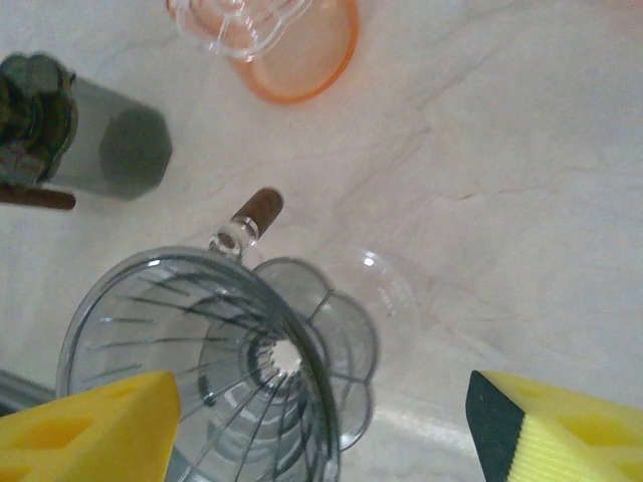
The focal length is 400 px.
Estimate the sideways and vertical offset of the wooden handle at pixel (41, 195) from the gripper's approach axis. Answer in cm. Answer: Left: 24.5 cm / down: 4.2 cm
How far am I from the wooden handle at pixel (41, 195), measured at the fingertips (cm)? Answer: About 35.8 cm
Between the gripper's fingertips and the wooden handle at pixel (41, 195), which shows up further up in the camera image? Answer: The wooden handle at pixel (41, 195)
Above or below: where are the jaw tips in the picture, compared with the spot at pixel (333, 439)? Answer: Above
